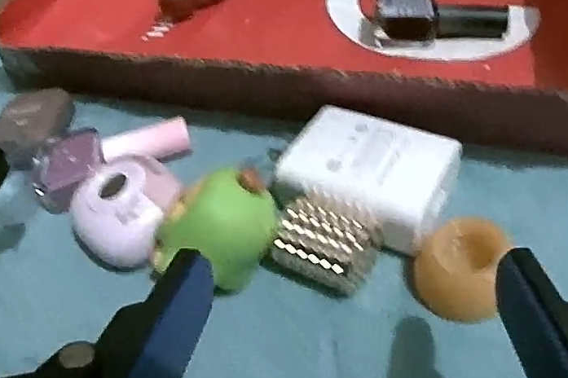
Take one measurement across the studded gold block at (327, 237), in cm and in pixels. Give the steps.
Physical size: about 2.9 cm
Opposite edges: (308, 281), (343, 204)
Size in the image = sqrt((343 - 308)^2 + (281 - 204)^2) = 85 px
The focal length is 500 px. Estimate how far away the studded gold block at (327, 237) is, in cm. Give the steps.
Depth = focal length * physical size / size in the image = 500 * 2.9 / 85 = 17.1 cm
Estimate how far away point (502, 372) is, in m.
0.138
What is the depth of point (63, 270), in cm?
17.4
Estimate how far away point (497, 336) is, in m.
0.148
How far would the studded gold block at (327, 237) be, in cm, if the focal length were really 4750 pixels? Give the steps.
Depth = focal length * physical size / size in the image = 4750 * 2.9 / 85 = 162.1 cm
